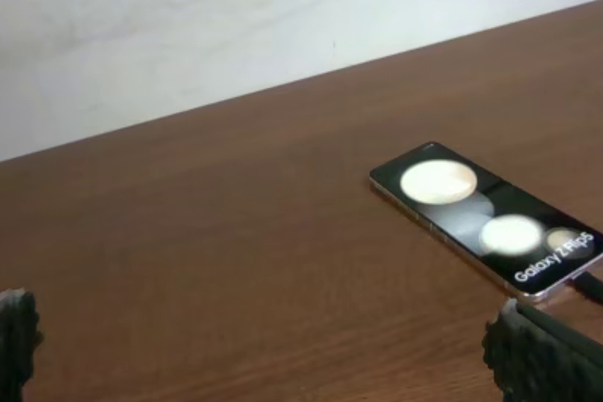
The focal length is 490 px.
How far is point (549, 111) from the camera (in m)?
0.437
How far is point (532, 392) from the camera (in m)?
0.086
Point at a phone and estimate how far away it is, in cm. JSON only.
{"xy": [517, 238], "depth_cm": 31.4}
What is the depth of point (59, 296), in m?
0.382
